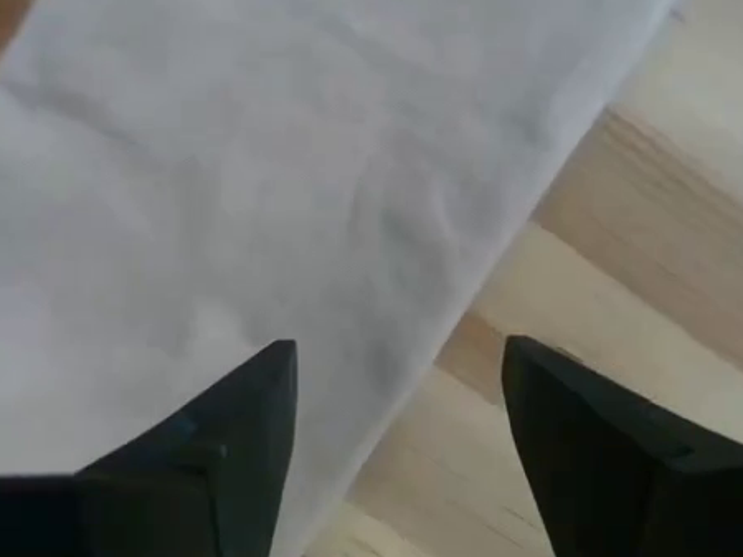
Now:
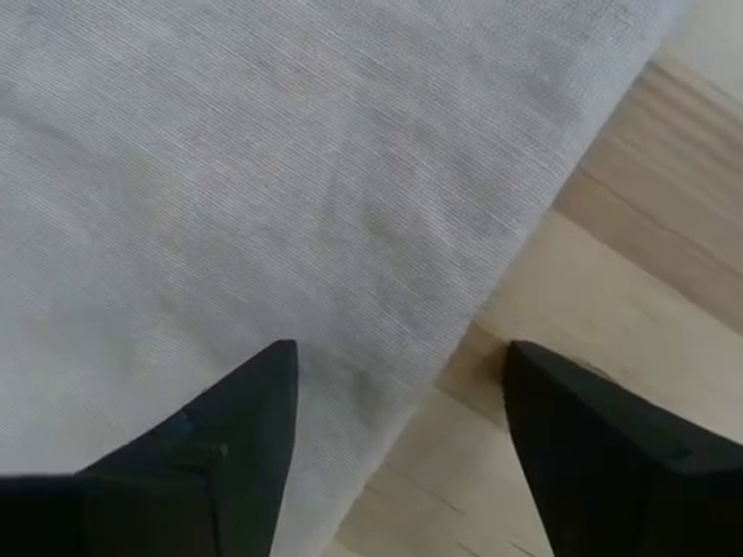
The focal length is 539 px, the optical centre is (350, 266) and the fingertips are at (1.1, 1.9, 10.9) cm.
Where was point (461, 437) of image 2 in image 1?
[463, 411]
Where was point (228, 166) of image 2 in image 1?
[279, 176]
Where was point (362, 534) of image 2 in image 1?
[372, 493]
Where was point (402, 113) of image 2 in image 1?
[419, 138]
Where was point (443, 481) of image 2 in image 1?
[447, 452]
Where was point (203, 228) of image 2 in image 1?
[253, 226]
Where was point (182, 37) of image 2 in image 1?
[248, 73]
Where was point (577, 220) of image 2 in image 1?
[553, 231]
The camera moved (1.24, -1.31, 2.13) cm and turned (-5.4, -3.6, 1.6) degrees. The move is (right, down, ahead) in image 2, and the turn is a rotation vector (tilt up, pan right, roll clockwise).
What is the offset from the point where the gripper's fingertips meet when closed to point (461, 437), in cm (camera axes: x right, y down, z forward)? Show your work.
In image 1: (463, 411)
Lens distortion: small
With the camera's turn undone = (463, 411) rotated by (5.4, 3.6, -1.6) degrees = (500, 356)
Disparity in y = 356 - 437 = -81 px
Pixels from centre = 356 - 266 = 90 px
Depth = (focal length * move down - pixels from centre * move ahead) / disparity = (539 * (-1.31) - 90 * 2.13) / (-81) = (-706.09 - 191.7) / (-81) = -897.79 / (-81) = 11.1 cm
Right of the camera = (x - centre x) * depth / focal length = (461 - 350) * 11.1 / 539 = 2.3 cm
Down from the camera = (y - centre y) * depth / focal length = (437 - 266) * 11.1 / 539 = 3.5 cm
Offset = (right, down, depth) - fingertips = (2.3, 3.5, 11.1) - (1.1, 1.9, 10.9) = (1.2, 1.6, 0.2) cm
Would the fingertips close on that exact spot? maybe
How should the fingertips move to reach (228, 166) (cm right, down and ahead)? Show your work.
In image 1: (279, 176)
Lens distortion: small
With the camera's turn undone = (279, 176) rotated by (5.4, 3.6, -1.6) degrees = (309, 125)
Disparity in x = 309 - 228 = 81 px
Pixels from centre = 309 - 350 = -41 px
Depth = (focal length * move right - pixels from centre * move ahead) / disparity = (539 * 1.24 - (-41) * 2.13) / 81 = (668.36 - (-87.33)) / 81 = 755.69 / 81 = 9.3 cm
Right of the camera = (x - centre x) * depth / focal length = (228 - 350) * 9.3 / 539 = -2.1 cm
Down from the camera = (y - centre y) * depth / focal length = (166 - 266) * 9.3 / 539 = -1.7 cm
Offset = (right, down, depth) - fingertips = (-2.1, -1.7, 9.3) - (1.1, 1.9, 10.9) = (-3.2, -3.6, -1.6) cm
Would the fingertips close on that exact spot? no
